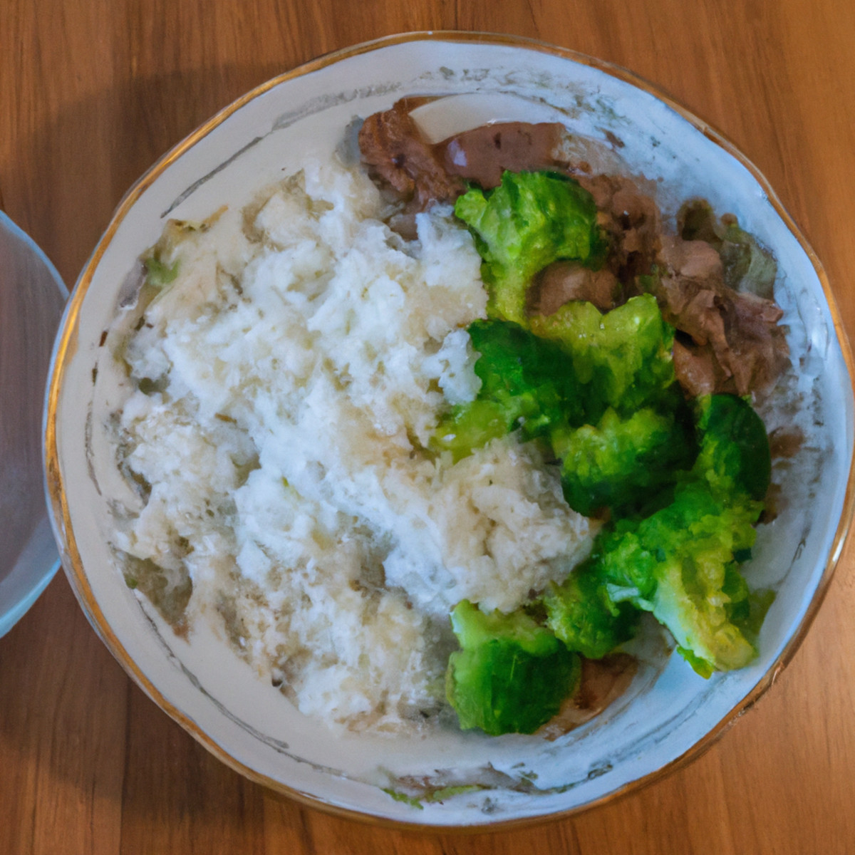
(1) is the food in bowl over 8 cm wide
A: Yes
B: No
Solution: A
